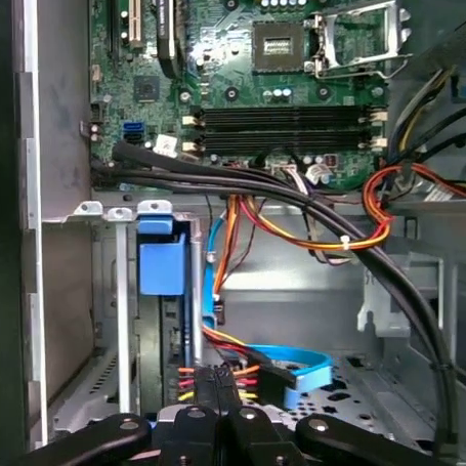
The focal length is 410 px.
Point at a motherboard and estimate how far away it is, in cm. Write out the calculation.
Position in the image: (208, 61)
Edges: (92, 80), (385, 82)
Size in pixels = √((385 - 92)² + (82 - 80)²) = 293 px
Physical size ≈ 24.2 cm
Depth = focal length × physical size / size in pixels = 410 × 24.2 / 293 = 33.9 cm
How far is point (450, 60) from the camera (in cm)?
29.4
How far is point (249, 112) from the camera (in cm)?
33.2
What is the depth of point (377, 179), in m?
0.302
